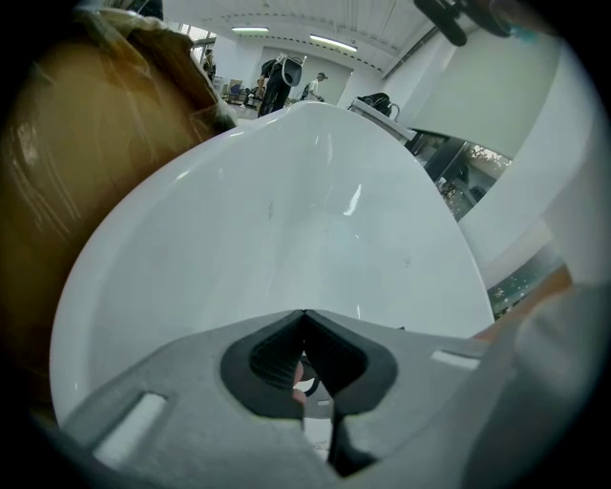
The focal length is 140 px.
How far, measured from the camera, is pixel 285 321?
0.285ft

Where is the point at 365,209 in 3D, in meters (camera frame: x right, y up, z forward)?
(0.337, 0.180, 0.763)

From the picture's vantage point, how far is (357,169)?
0.747 meters

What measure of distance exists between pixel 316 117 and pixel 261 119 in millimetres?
541

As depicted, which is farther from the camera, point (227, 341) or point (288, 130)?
point (288, 130)

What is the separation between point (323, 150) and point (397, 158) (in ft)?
1.401

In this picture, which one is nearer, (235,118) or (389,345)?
(389,345)

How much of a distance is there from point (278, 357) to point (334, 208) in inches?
31.71

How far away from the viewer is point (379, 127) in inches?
26.89

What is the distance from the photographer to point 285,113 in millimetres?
282

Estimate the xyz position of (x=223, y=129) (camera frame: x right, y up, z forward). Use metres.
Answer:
(-0.124, 0.172, 0.170)

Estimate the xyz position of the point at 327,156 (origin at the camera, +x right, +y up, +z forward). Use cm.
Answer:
(12.6, 47.0, 71.7)

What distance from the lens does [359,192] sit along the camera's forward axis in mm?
773

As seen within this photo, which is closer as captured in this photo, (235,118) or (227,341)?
(227,341)

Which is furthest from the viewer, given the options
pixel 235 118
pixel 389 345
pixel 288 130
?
pixel 288 130

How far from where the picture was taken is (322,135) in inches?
25.37

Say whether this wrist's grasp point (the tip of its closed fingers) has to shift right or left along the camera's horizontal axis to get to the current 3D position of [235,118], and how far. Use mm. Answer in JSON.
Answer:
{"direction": "left", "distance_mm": 112}

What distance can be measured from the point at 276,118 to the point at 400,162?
0.745 m

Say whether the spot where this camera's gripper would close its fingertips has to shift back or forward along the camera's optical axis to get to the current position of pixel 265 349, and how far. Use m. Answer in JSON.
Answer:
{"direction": "back", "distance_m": 0.047}

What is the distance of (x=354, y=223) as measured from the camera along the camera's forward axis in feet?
2.571

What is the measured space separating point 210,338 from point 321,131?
85.2cm

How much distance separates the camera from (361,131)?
687 millimetres

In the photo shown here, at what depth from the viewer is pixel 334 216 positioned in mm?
805

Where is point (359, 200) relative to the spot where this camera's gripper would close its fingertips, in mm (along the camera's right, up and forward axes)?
(303, 292, 667)

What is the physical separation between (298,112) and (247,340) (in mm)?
559

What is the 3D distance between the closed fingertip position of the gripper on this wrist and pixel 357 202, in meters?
0.784

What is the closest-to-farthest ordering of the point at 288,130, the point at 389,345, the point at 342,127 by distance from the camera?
the point at 389,345 < the point at 288,130 < the point at 342,127
